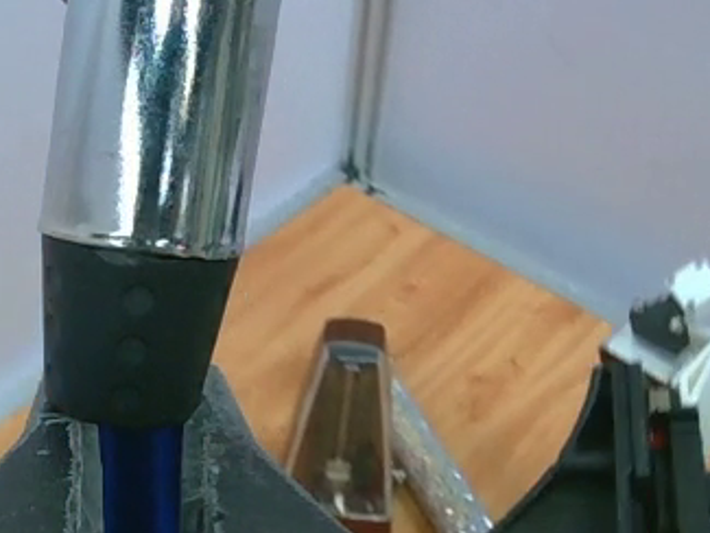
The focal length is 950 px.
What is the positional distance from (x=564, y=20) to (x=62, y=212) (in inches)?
32.88

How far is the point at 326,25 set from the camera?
0.955m

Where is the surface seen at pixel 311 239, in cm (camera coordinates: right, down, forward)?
(-4.9, -2.8, 99.2)

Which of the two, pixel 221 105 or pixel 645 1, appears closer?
pixel 221 105

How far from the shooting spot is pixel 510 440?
822mm

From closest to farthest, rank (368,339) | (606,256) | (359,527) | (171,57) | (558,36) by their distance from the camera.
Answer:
(171,57) → (368,339) → (359,527) → (558,36) → (606,256)

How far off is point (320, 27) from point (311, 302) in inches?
10.71

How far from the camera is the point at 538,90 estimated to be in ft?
3.070

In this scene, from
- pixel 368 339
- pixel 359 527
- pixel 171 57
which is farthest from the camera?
pixel 359 527

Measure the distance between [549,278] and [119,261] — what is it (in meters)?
0.923

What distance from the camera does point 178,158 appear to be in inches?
4.04

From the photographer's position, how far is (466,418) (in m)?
0.836

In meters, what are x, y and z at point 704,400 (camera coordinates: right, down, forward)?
(0.142, 0.056, 0.433)

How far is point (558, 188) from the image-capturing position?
977 mm

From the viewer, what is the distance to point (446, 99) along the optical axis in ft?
3.292

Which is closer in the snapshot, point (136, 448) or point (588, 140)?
point (136, 448)

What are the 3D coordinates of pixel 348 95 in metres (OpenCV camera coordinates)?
(-0.012, -0.187, 1.049)

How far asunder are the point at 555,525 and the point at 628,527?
2.6cm

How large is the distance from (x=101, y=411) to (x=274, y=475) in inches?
0.90

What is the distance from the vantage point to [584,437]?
0.378m

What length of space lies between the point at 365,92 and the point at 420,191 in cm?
12.7

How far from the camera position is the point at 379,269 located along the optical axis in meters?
0.966

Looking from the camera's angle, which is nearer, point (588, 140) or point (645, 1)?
point (645, 1)
